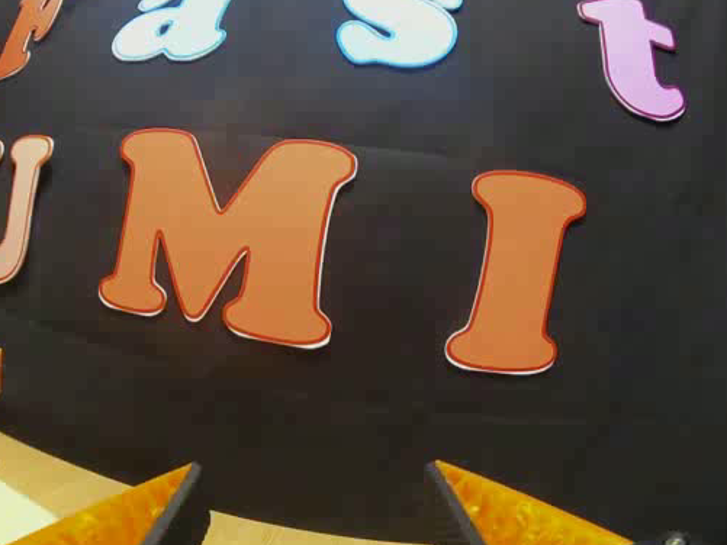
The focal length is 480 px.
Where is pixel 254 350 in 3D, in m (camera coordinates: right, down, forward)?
(-0.146, 0.121, 0.618)

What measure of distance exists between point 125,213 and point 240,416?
0.38 meters

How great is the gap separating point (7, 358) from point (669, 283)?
3.600 feet

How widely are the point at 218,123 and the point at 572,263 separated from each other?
1.785 ft

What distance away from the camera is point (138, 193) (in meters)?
0.63

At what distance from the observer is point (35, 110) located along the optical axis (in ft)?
2.17

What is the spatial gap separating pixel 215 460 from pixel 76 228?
0.47 metres

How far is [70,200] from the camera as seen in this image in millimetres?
637

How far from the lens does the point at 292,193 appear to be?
0.61m

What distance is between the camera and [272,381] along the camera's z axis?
0.62 meters

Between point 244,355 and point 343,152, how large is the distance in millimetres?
341

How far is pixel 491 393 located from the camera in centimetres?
60.5

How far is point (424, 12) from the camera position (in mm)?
608

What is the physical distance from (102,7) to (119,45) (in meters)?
0.15

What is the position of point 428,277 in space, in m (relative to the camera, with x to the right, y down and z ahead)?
(0.085, 0.008, 0.601)

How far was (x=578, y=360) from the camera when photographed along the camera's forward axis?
1.955ft

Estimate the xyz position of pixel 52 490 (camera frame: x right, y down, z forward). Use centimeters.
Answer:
(-50.8, 42.6, 57.8)

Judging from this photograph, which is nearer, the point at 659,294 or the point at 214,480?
the point at 659,294

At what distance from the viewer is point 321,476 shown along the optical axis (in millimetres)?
635
